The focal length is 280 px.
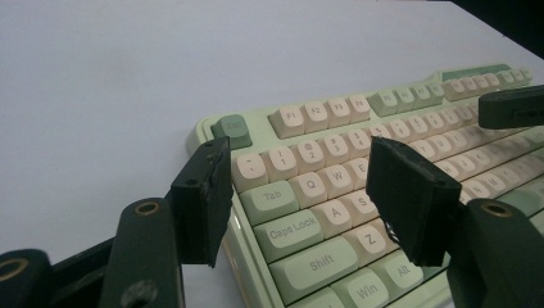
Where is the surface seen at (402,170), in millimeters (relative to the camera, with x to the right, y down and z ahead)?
(39, 5, 84)

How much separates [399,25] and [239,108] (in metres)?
0.322

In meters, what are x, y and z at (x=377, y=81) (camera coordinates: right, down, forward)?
(0.113, -0.077, 0.296)

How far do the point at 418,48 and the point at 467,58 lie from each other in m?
0.078

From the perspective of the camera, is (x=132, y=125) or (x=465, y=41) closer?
(x=132, y=125)

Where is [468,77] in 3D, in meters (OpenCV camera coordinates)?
(0.182, -0.071, 0.255)

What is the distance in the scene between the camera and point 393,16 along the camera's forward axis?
0.427 m

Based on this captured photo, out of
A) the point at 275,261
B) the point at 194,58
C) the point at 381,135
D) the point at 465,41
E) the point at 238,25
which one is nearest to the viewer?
the point at 275,261

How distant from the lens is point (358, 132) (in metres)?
0.180

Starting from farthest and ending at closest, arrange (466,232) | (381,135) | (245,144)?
(381,135)
(245,144)
(466,232)

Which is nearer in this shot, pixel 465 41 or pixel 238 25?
pixel 238 25

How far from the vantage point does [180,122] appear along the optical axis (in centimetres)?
20.2

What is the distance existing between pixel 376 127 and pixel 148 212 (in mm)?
159

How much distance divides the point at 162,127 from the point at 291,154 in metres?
0.099

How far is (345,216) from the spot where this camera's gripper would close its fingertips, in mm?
52

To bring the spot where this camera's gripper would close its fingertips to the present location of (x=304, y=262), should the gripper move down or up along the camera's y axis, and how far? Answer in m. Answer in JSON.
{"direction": "down", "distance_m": 0.047}

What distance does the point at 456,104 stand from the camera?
241 mm

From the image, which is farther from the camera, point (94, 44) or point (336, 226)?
point (94, 44)

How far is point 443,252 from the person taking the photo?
7.4 centimetres

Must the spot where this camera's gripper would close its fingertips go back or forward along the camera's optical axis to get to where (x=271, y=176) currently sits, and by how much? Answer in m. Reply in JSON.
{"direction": "forward", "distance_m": 0.039}

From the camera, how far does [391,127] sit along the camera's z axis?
0.627 feet

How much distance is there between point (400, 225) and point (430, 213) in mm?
13

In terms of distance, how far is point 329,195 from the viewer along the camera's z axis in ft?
0.507

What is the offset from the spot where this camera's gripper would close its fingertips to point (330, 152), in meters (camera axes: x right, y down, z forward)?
(0.025, -0.003, 0.054)

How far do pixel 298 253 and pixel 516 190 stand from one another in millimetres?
170

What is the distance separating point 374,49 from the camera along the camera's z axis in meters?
0.340

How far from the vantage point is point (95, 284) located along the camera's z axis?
0.198ft
